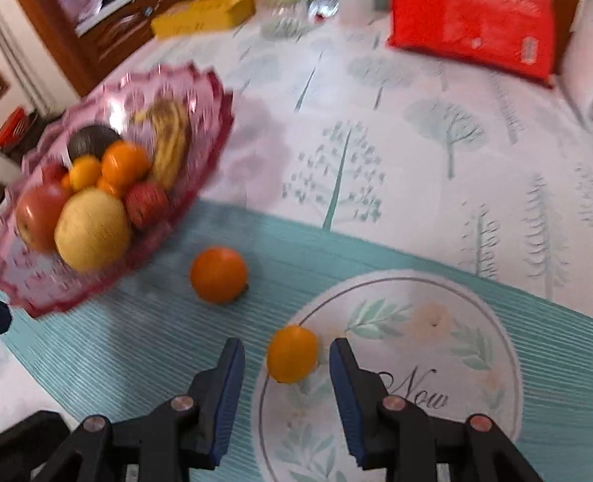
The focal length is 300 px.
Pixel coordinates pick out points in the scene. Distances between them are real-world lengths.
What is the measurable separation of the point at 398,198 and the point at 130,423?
237 mm

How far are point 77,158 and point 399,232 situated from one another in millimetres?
312

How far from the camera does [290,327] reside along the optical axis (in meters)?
0.179

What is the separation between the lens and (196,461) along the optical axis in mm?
58

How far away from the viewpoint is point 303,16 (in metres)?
0.367

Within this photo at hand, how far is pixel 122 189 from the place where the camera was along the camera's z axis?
0.206m

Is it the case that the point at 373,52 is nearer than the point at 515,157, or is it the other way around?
the point at 515,157

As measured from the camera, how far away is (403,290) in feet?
0.671

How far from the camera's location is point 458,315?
192mm

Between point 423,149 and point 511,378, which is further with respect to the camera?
point 423,149

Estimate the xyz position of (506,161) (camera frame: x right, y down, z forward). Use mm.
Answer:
(222, -89, 253)

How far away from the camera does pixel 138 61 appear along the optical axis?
0.426 metres

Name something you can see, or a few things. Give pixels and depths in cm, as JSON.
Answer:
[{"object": "small orange", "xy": [291, 360], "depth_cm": 16.6}]

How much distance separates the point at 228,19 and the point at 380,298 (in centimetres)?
50.7

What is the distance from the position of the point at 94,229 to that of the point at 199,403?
16.1cm

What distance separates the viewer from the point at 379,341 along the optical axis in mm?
190

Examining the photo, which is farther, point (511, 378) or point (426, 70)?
point (426, 70)

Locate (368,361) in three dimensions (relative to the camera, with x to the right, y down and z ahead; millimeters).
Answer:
(49, 80, 184)
